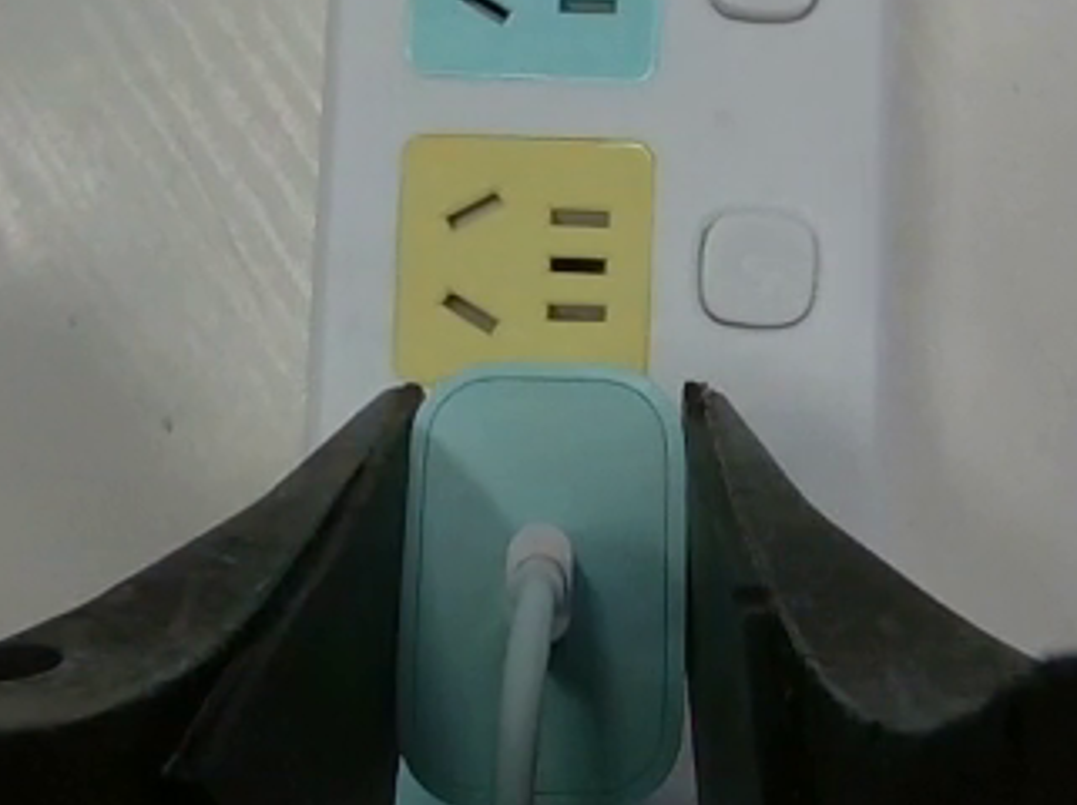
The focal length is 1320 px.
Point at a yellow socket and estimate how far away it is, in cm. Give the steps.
Location: (531, 249)
Endpoints: (397, 258), (648, 265)
Apparent size = sqrt((648 - 397)**2 + (265 - 258)**2) = 251 px
Real size ~ 2.9 cm
Depth = focal length * real size / apparent size = 1320 * 2.9 / 251 = 15.3 cm
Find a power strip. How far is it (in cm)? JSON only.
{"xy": [840, 132], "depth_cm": 15.5}
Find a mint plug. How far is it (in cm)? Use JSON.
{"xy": [545, 622], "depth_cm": 11.5}
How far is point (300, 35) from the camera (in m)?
0.187
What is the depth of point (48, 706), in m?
0.064
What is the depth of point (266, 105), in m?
0.187
